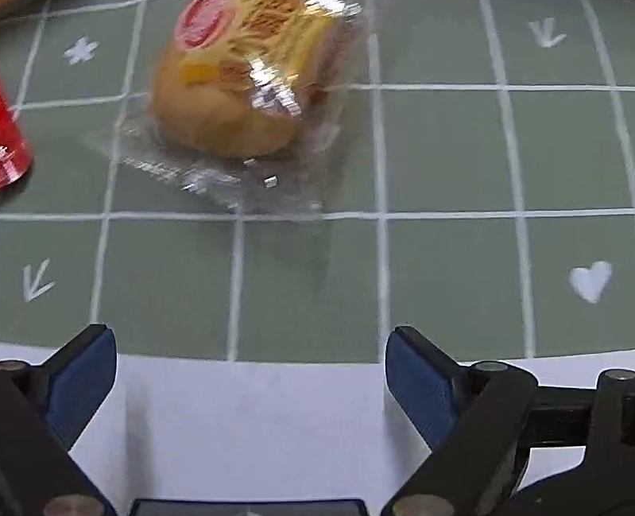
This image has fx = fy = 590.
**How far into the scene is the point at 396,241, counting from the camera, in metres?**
0.196 metres

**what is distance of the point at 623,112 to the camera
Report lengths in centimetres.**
20.6 centimetres

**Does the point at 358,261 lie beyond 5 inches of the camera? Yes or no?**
yes

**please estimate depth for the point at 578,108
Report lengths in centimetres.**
20.7 centimetres

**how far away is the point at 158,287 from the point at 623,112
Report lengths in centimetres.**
18.6 centimetres

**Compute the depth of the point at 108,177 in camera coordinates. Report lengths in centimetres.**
20.6 centimetres

